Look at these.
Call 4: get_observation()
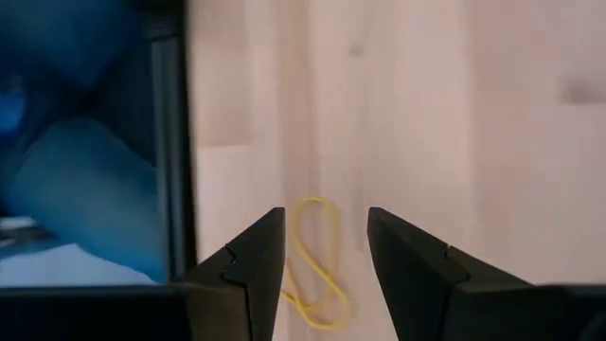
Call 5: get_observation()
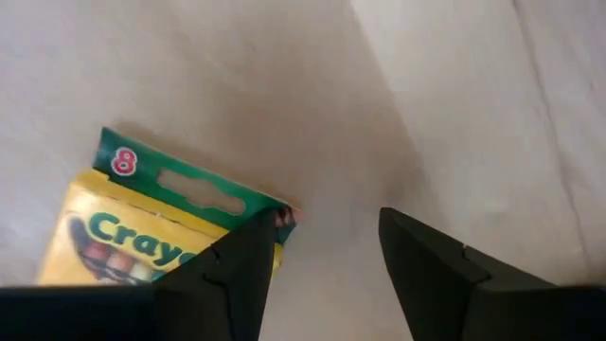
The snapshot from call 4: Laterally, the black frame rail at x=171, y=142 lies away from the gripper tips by 10.8 cm left.
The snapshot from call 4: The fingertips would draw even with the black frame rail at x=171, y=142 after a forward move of 12.7 cm.
